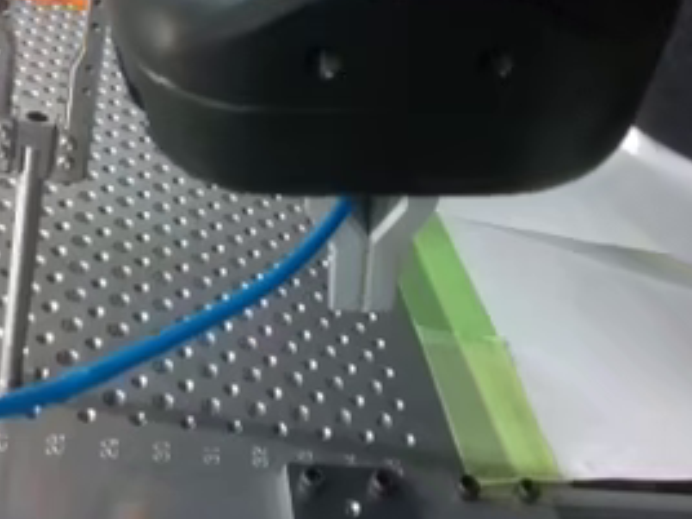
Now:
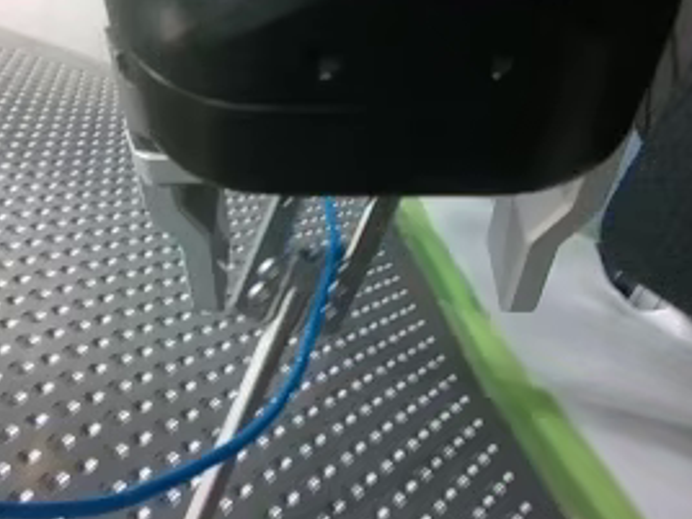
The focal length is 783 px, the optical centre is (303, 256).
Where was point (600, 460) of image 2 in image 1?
[467, 276]
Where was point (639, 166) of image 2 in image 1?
out of view
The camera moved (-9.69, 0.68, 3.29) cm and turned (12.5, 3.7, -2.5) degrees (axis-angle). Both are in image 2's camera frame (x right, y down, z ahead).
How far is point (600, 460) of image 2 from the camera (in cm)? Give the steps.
In image 1: (467, 276)
Lens distortion: small
Without the rotation = (467, 276) rotated by (-12.5, -3.7, 2.5) degrees = (414, 456)
Disparity in x = 414 − 600 = -186 px
Pixels from centre = 414 − 303 = 111 px
Depth = (focal length × move right − pixels from centre × move ahead) ÷ disparity = (783 × (-9.69) − 111 × 3.29) ÷ (-186) = (-7587.27 − 365.19) ÷ (-186) = -7952.46 ÷ (-186) = 42.8 cm
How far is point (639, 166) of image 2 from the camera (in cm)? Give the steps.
In image 1: out of view, so can't triangulate
Estimated depth ≈ 88.1 cm
